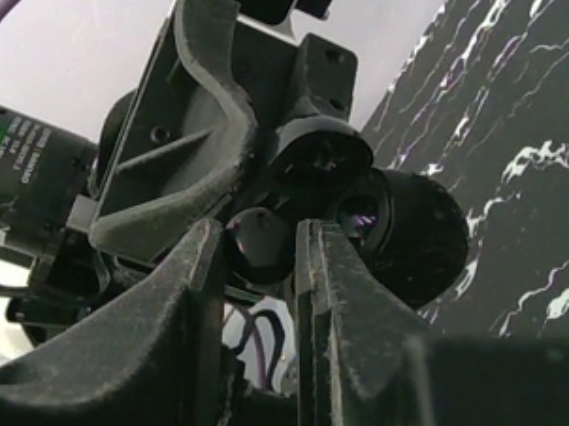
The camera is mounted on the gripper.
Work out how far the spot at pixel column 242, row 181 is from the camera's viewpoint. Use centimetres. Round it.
Approximately 17 cm
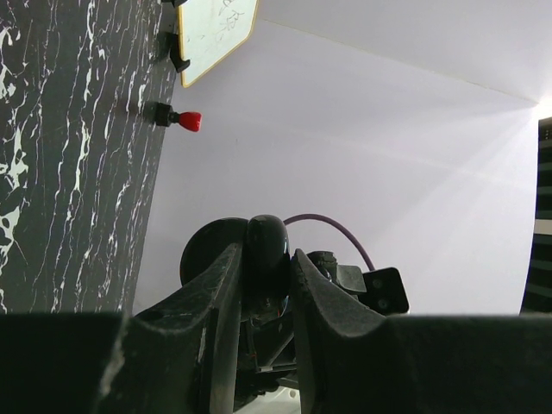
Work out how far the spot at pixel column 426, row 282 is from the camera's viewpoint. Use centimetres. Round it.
Approximately 82 cm
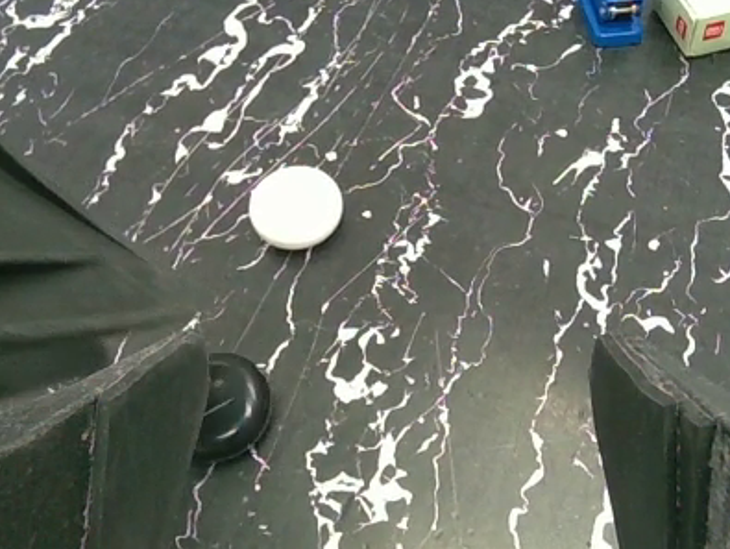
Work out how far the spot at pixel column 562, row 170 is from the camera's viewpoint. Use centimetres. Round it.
Approximately 41 cm
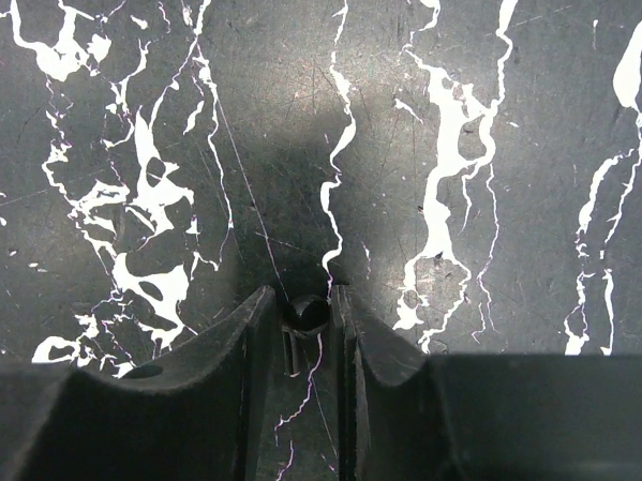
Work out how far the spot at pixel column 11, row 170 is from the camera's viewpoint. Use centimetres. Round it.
Approximately 14 cm
